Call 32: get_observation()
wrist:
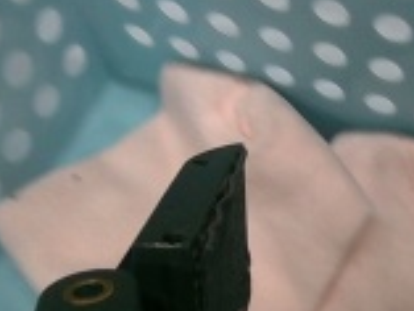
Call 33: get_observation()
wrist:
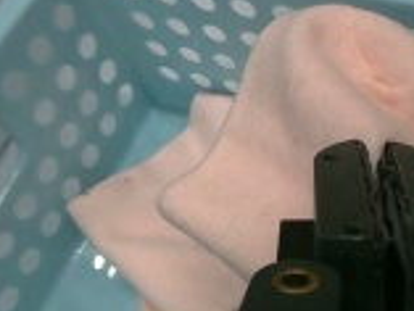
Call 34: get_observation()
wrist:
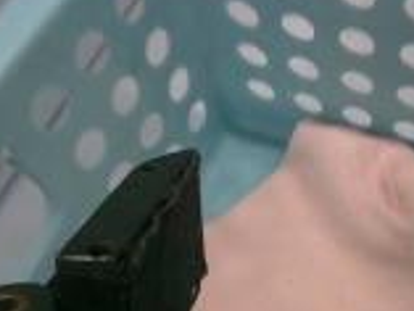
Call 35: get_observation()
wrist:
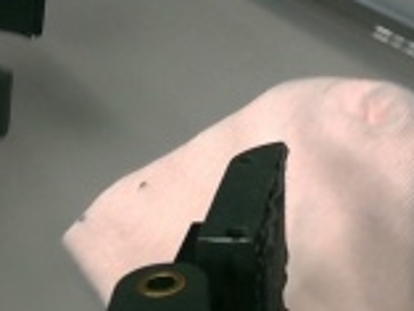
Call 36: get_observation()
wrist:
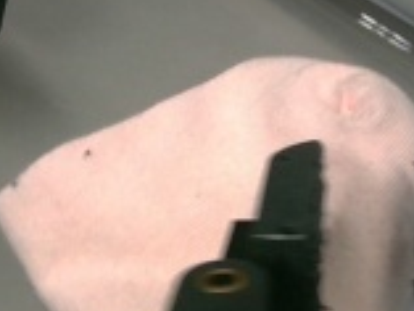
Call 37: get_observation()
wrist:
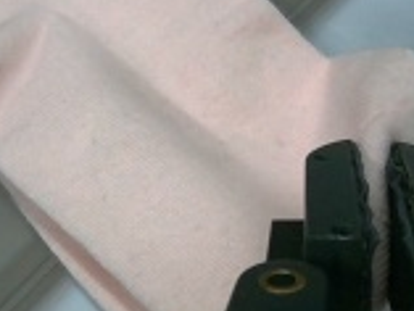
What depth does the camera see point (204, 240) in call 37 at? 11.3 cm
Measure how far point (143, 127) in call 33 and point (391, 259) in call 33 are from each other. 18.6 cm
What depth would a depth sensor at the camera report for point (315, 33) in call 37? 16.0 cm
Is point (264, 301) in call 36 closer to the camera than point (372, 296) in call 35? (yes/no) Yes
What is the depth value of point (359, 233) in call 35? 9.7 cm
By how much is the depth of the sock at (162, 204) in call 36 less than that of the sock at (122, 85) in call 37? 3.6 cm
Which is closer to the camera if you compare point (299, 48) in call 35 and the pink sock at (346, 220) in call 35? The pink sock at (346, 220) in call 35
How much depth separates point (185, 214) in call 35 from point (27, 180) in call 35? 8.5 cm
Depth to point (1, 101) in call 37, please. 15.1 cm
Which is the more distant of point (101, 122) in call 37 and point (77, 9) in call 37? Point (77, 9) in call 37
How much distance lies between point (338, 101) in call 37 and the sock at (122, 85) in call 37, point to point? 5.6 cm
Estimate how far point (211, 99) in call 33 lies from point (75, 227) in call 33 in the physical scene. 7.4 cm
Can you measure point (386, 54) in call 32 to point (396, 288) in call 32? 5.7 cm
